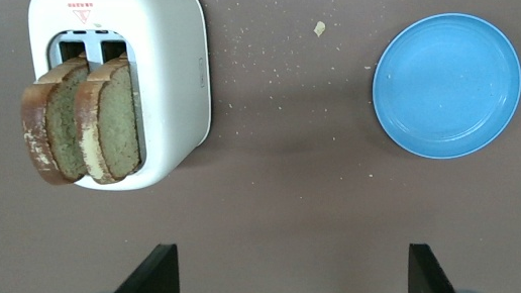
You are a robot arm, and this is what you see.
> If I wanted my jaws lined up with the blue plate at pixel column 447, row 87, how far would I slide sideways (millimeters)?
Right 187 mm
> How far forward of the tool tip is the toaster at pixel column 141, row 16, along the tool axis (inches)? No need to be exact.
9 in
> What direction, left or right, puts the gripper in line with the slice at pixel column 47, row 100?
Left
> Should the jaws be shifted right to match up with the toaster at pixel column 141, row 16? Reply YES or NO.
NO
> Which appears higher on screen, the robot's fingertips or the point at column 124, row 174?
The point at column 124, row 174
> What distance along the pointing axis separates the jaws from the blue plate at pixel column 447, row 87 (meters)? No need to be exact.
0.38 m
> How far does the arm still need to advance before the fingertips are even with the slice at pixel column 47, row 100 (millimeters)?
168 mm
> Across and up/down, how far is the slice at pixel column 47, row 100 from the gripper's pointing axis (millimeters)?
Left 219 mm, up 51 mm
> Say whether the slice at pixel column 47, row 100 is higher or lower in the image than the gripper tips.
Higher
